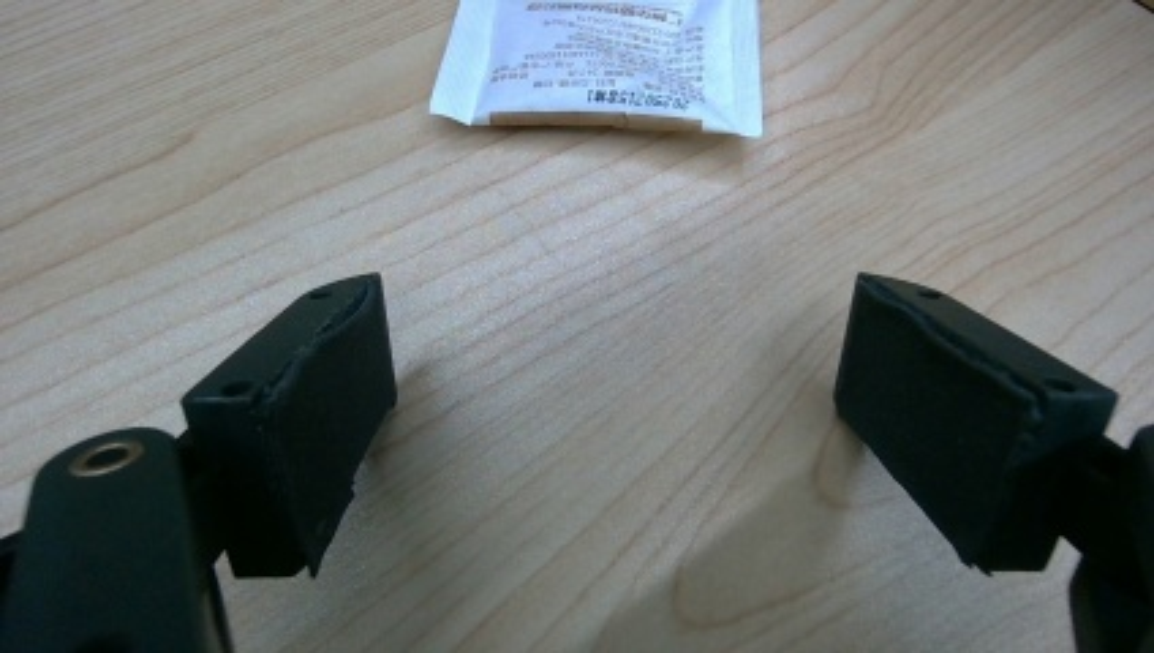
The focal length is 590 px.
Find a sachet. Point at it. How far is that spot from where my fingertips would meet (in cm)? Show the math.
Where the fingertips would meet: at (629, 337), depth: about 11.2 cm
Sachet: at (600, 61), depth: about 12.5 cm
Forward = object depth - fingertip depth = 12.5 - 11.2 = 1.3 cm
Right of the fingertips: about -0.5 cm
Down from the fingertips: about -5.8 cm
Distance = sqrt(forward^2 + right^2 + down^2) = sqrt(1.3^2 + (-0.5)^2 + (-5.8)^2) = 6.0 cm
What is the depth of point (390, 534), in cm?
9.2
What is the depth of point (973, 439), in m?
0.065
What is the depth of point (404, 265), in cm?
11.2
